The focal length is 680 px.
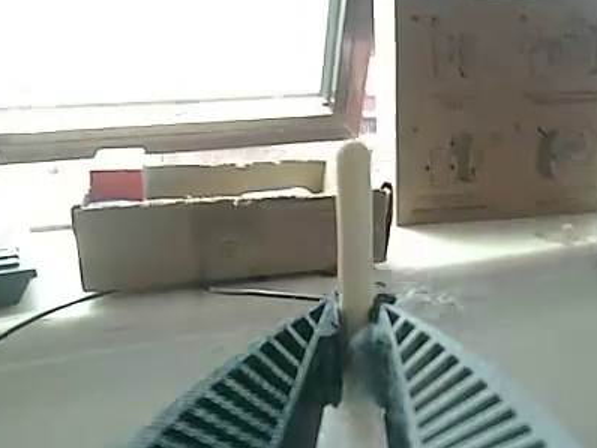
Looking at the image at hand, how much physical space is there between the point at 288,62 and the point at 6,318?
510 millimetres

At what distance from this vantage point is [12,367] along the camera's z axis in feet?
1.277

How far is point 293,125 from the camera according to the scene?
818 millimetres

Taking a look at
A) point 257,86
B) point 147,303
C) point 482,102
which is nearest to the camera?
point 147,303

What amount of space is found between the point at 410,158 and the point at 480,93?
0.072m

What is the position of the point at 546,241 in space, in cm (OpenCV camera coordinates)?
(17.9, 1.3, 47.5)

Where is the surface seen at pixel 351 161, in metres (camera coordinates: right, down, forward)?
(0.010, -0.012, 0.132)

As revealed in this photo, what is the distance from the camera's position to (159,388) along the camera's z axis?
428 mm

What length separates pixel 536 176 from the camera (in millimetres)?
524

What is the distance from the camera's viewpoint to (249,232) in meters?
0.402

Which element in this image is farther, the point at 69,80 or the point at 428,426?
the point at 69,80

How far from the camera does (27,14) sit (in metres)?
0.693

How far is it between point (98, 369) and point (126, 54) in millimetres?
437

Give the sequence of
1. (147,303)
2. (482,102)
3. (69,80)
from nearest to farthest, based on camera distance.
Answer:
(147,303) < (482,102) < (69,80)

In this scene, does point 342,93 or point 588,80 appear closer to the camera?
point 588,80

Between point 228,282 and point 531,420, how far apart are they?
12.91 inches

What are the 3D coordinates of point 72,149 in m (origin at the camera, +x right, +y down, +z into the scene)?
(-0.242, -0.081, 0.760)

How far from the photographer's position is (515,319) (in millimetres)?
493

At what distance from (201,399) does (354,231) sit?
46 millimetres

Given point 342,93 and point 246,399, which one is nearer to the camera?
point 246,399

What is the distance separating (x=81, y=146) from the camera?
0.762 m

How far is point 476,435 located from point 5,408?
37.1cm

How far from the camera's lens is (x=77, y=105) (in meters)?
0.769
